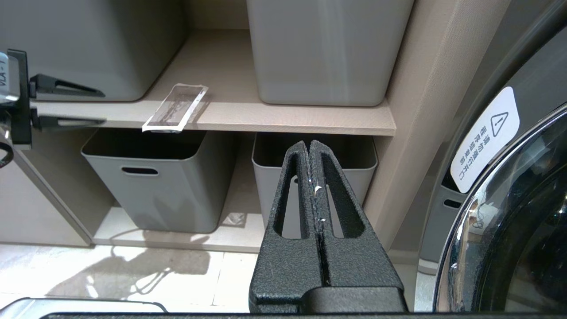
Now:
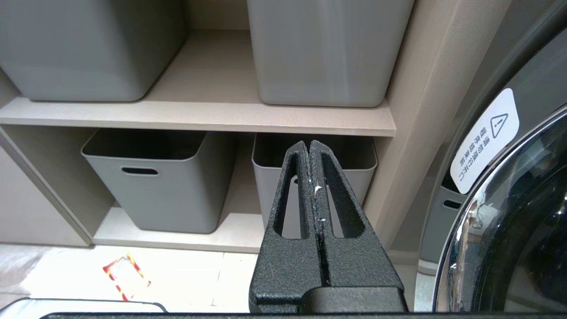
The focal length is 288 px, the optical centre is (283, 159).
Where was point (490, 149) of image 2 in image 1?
[490, 147]
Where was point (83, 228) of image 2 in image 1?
[83, 228]
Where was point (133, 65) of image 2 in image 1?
[132, 65]
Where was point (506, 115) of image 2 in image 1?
[507, 113]
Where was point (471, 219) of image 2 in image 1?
[471, 218]
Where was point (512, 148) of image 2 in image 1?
[513, 147]
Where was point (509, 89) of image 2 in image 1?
[509, 88]
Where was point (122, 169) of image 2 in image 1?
[122, 169]
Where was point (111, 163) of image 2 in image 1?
[111, 163]
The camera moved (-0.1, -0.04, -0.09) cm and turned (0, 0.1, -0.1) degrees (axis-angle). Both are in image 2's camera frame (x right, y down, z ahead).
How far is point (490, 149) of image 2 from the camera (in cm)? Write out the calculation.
Same point in image 1: (490, 147)
Lens distortion: small
Without the rotation = (490, 147) rotated by (0, -0.1, 0.1) degrees = (489, 147)
Disparity in y = 147 - 149 = -2 px, too small to triangulate
Estimated depth ~ 22.9 cm
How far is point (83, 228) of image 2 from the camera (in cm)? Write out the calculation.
Same point in image 1: (83, 228)
Lens distortion: small
Without the rotation = (83, 228) rotated by (0, -0.1, 0.1) degrees = (82, 228)
Disparity in x = 82 - 83 = -1 px, too small to triangulate
Estimated depth ~ 73.1 cm
